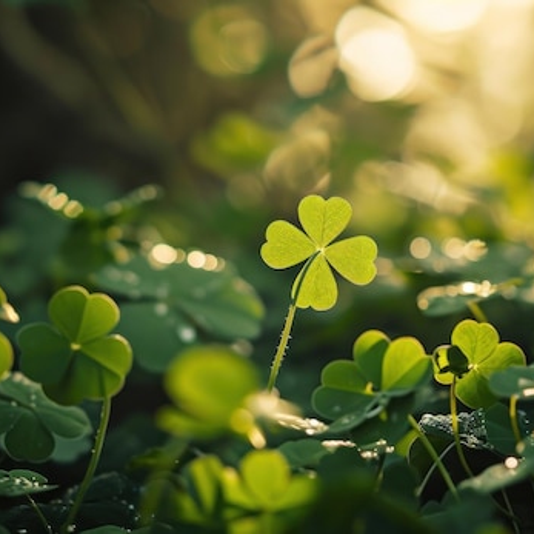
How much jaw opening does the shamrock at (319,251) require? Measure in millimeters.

23 mm

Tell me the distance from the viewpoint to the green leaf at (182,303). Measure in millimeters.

345 mm

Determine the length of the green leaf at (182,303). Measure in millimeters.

50 mm

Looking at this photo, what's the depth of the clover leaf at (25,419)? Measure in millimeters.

272 mm

